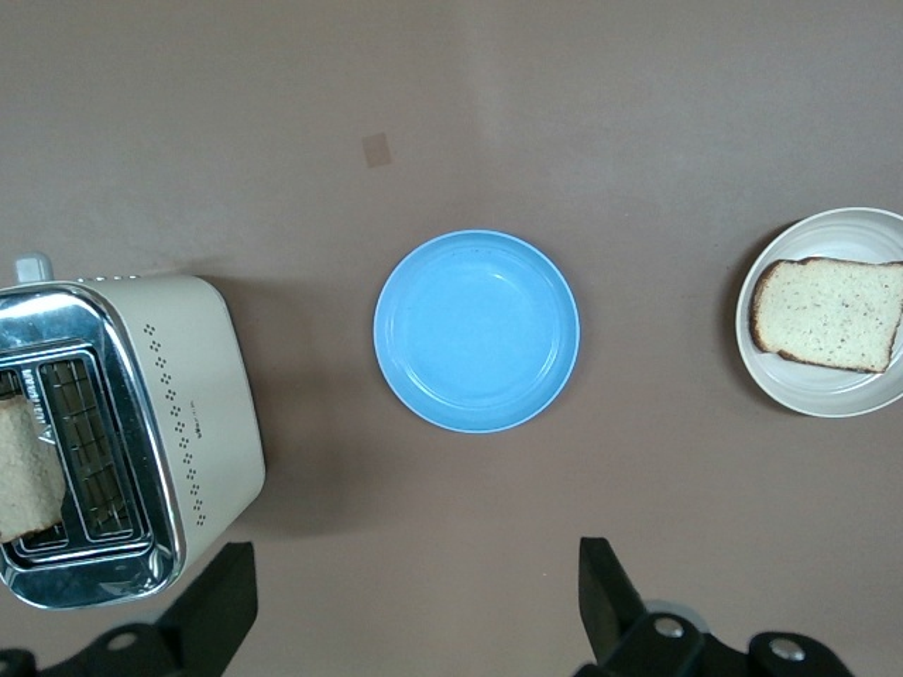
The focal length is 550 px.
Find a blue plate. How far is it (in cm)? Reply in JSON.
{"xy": [477, 323], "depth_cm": 54.3}
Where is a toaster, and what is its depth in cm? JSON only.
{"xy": [127, 366], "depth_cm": 38.9}
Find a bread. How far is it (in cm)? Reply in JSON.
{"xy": [823, 310], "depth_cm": 51.3}
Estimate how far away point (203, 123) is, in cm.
53.4
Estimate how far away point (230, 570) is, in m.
0.132
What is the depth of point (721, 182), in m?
0.517
